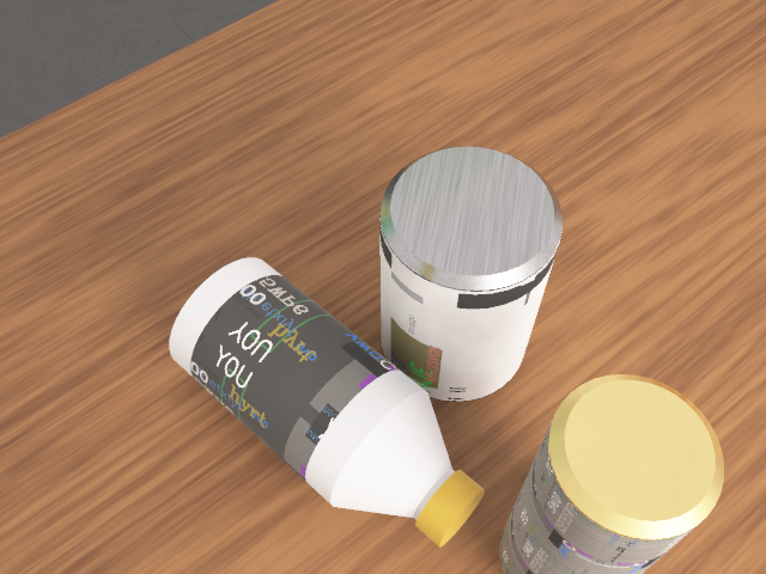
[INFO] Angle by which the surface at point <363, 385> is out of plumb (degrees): 78°
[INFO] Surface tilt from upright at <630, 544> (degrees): 0°
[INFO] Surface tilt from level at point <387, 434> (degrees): 33°
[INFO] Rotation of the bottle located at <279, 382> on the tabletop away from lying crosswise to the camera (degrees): 42°
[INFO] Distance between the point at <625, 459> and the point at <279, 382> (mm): 151 millimeters
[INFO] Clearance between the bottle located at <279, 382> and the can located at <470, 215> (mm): 9 millimeters
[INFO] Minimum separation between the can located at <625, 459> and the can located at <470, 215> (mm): 55 millimeters
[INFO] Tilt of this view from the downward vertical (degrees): 33°
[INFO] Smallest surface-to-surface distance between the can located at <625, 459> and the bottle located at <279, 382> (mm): 13 millimeters
